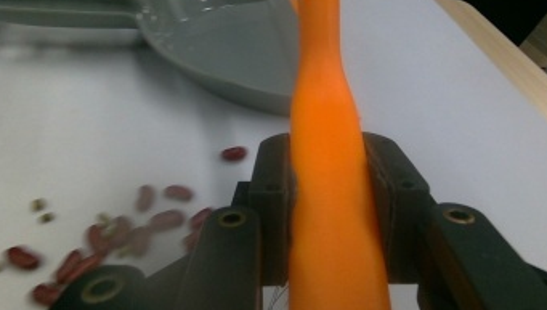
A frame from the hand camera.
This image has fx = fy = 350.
(1) What's the z-distance of the brush handle @ x=328, y=191 from the camera?
(A) 0.05 m
(B) 0.13 m
(C) 0.08 m
Solution: (C) 0.08 m
(2) Would you say the spot at x=66, y=201 or the spot at x=494, y=111 is farther from the camera?
(A) the spot at x=66, y=201
(B) the spot at x=494, y=111
Solution: (B) the spot at x=494, y=111
(3) nearer the camera? the spot at x=186, y=228 or the spot at x=435, y=285
(A) the spot at x=186, y=228
(B) the spot at x=435, y=285
Solution: (B) the spot at x=435, y=285
